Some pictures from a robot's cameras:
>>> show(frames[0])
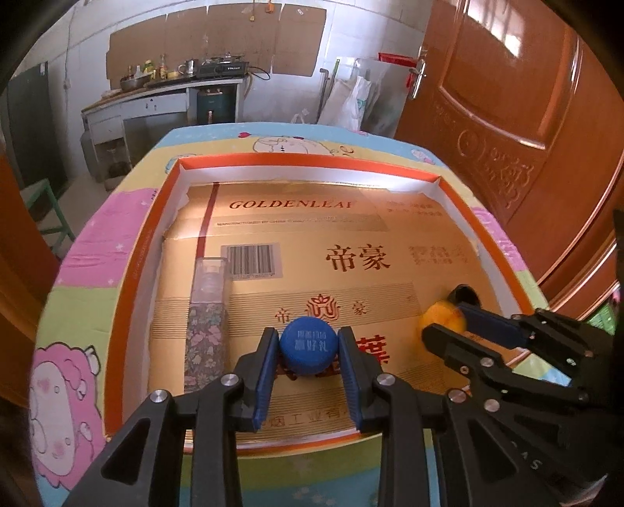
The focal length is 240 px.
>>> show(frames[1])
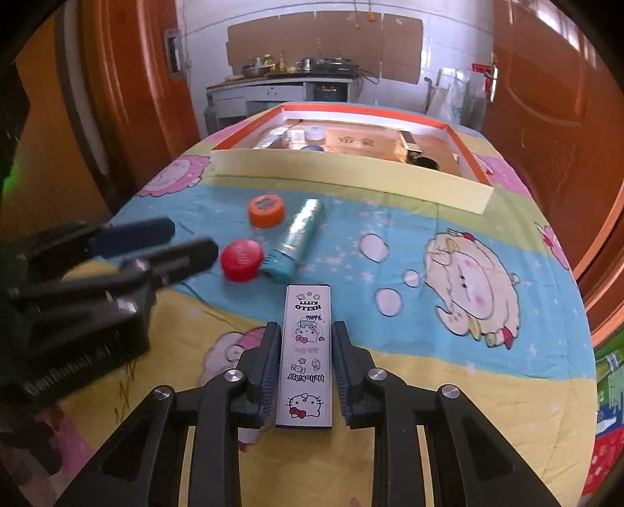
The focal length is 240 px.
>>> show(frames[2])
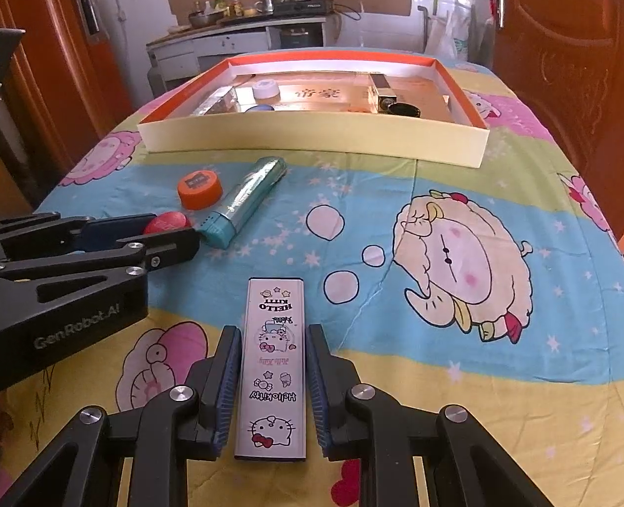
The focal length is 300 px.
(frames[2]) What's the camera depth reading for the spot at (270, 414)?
0.095 m

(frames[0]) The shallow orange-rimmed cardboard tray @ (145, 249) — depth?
0.128 m

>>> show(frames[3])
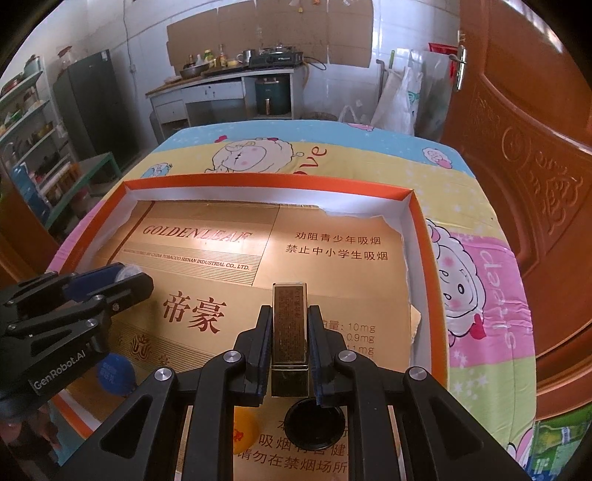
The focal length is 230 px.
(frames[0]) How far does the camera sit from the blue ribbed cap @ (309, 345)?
0.108 m

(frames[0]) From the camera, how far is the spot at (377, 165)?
0.232 m

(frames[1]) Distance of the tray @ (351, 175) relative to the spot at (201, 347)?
0.188 m

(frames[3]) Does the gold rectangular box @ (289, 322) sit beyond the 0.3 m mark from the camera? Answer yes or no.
no

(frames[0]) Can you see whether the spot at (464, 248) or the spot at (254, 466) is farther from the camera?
the spot at (464, 248)

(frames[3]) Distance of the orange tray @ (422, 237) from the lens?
0.137 m

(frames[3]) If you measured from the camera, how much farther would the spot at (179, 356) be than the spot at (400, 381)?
0.055 m

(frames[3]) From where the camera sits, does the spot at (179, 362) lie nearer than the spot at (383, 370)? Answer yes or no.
no

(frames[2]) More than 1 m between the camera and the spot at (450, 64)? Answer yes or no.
no

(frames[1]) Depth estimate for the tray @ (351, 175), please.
0.212 m

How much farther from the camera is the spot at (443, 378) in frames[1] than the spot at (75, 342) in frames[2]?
0.038 m

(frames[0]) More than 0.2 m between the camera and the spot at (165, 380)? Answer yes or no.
no

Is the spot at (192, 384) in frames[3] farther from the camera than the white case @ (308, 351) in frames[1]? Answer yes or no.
no

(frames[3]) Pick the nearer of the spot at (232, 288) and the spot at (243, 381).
the spot at (243, 381)

